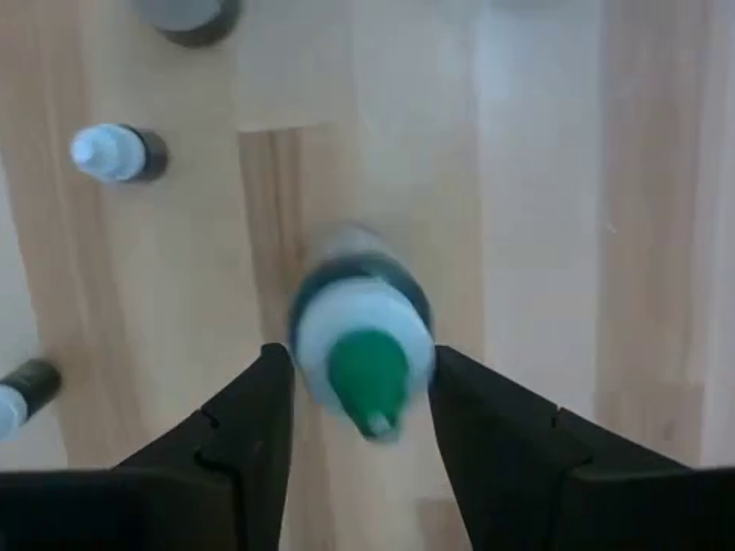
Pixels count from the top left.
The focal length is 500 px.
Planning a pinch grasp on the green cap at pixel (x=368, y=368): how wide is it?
Probably around 0.5 inches.

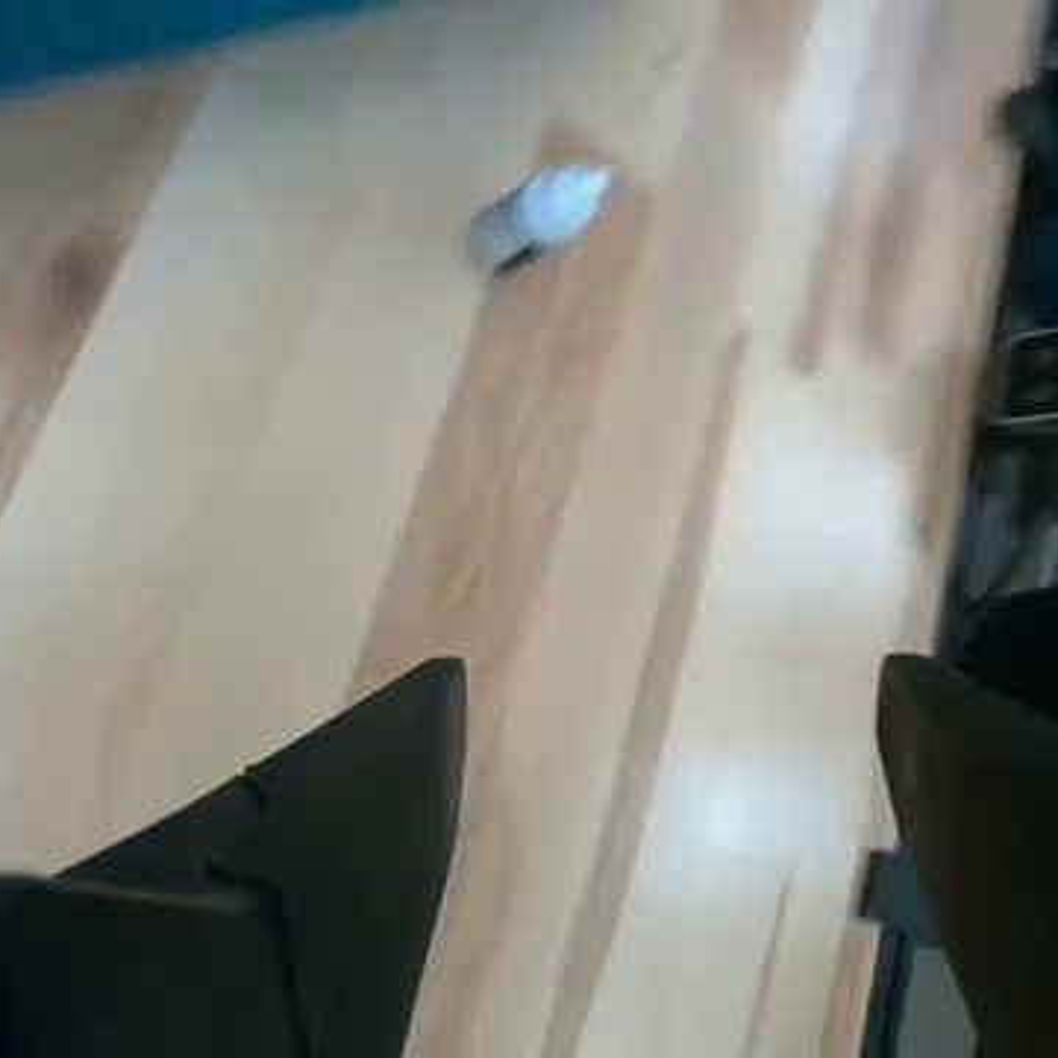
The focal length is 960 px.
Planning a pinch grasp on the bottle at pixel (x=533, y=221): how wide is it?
Probably around 0.7 inches.

